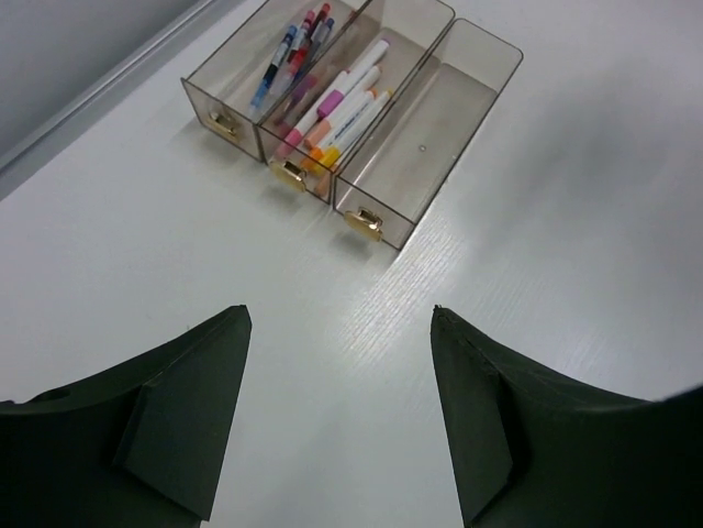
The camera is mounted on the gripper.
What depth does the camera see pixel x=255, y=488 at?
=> Approximately 34.0 centimeters.
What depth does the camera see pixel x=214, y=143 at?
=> Approximately 42.8 centimeters.
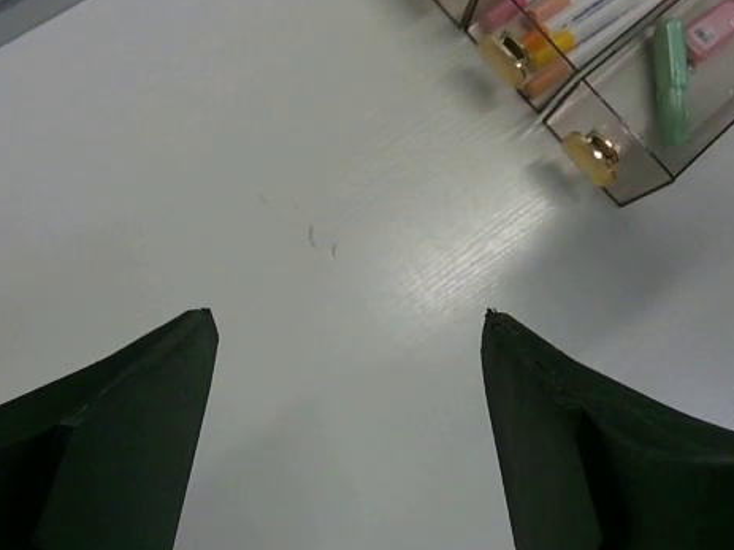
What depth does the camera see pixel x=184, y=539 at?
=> Approximately 36.4 centimeters.
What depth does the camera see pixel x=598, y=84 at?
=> Approximately 41.7 centimeters.
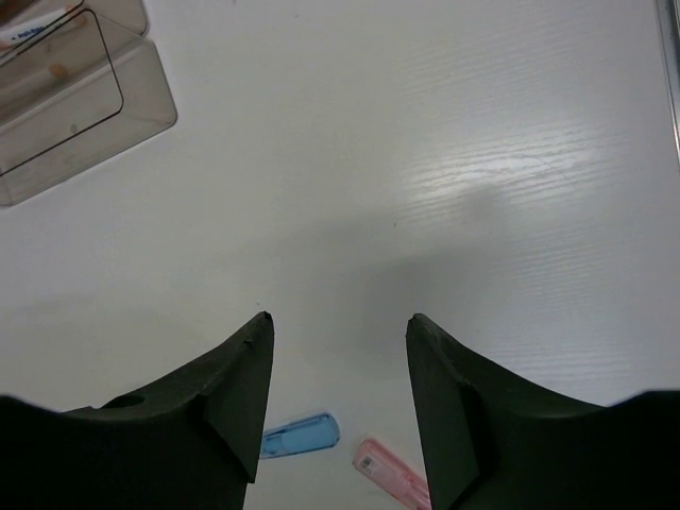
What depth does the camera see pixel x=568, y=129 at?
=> Approximately 27.1 centimeters.
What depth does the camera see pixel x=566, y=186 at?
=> Approximately 27.6 centimeters.
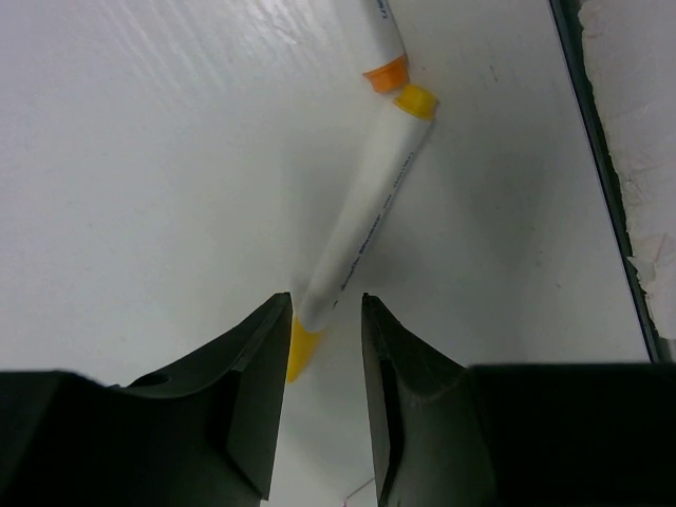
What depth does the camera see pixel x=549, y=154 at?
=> Approximately 12.9 centimeters.
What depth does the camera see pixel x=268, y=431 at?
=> Approximately 10.6 centimeters.
